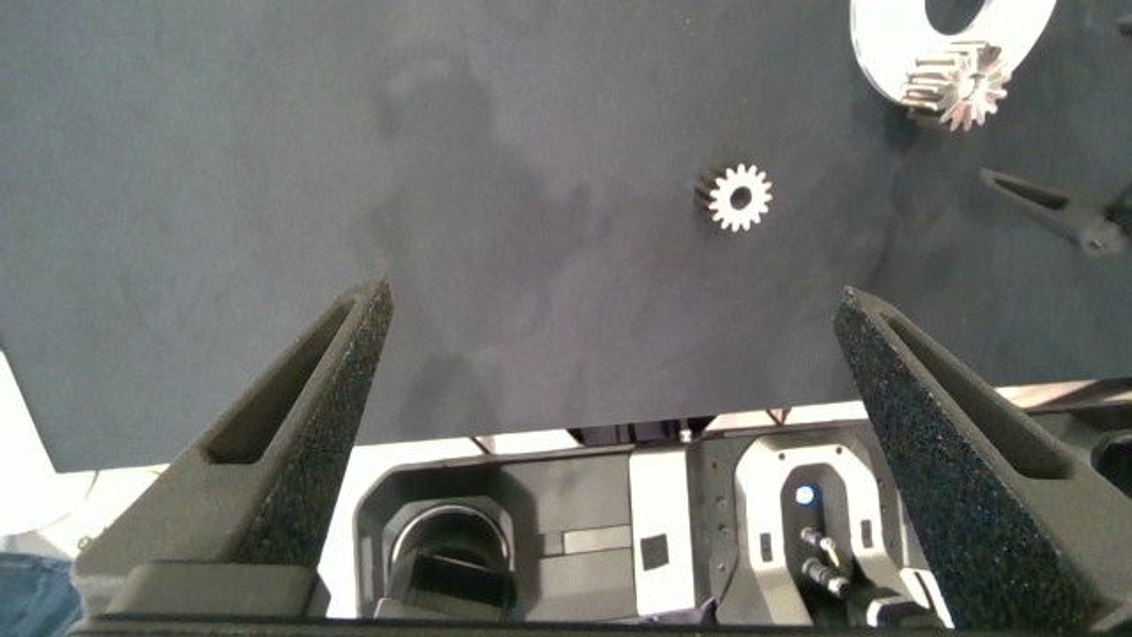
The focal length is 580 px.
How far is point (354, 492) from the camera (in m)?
0.451
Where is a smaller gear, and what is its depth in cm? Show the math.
Position in the image: (733, 188)
Edge pixels: (697, 203), (769, 194)
Span in pixels = √((769 - 697)² + (203 - 194)²) = 73 px
True span ≈ 4.4 cm
Distance = focal length × true span / span in pixels = 580 × 4.4 / 73 = 35.0 cm
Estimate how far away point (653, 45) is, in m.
0.337
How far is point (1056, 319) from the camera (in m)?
0.473
